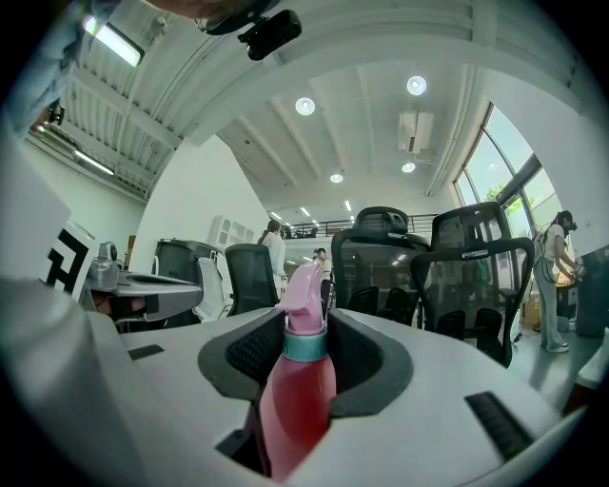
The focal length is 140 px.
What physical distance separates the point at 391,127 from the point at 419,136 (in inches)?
34.85

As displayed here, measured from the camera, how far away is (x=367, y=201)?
530.5 centimetres

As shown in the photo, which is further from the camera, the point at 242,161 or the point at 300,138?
the point at 242,161

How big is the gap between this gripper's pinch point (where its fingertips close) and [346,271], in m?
0.502

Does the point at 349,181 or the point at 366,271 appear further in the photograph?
the point at 349,181

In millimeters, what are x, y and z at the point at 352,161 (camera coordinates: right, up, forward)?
(1738, 2937, 4891)

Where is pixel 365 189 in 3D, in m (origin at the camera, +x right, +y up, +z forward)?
(2.357, 1.960, 5.294)

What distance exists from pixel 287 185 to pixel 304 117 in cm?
327.6

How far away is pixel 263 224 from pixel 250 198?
32.57 inches

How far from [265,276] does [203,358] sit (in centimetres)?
70.6

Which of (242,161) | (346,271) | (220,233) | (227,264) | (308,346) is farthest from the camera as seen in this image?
(242,161)

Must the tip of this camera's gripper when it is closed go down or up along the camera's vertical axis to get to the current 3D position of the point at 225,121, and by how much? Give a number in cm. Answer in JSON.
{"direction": "up", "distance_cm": 136.7}

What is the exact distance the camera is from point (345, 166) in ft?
17.057

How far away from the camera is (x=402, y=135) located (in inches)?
124.90

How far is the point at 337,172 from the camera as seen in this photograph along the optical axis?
5.668m

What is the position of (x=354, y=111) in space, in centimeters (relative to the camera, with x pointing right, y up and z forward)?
(140.3, 371.9, 326.0)

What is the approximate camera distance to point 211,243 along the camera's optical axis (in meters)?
2.546

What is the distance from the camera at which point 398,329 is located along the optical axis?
6.4 cm

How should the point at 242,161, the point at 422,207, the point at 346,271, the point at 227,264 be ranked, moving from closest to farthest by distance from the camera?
1. the point at 346,271
2. the point at 227,264
3. the point at 422,207
4. the point at 242,161

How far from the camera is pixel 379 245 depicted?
580 mm

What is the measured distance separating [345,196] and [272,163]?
3.361 meters

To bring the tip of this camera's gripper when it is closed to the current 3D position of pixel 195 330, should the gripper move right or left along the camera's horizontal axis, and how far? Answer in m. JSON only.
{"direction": "left", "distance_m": 0.051}

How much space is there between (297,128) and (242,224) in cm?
373.7

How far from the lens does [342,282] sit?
22.46 inches

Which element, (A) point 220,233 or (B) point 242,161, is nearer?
(A) point 220,233

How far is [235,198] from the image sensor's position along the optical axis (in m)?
3.193

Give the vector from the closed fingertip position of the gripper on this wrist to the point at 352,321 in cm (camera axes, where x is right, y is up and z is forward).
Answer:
(3.6, 0.2, -2.7)
